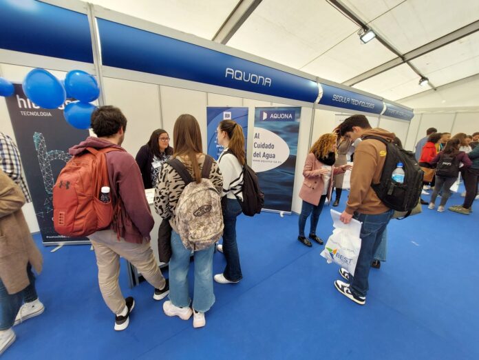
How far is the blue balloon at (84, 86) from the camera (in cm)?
136.3
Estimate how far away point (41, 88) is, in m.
1.377
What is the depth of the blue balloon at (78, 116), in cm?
146.9
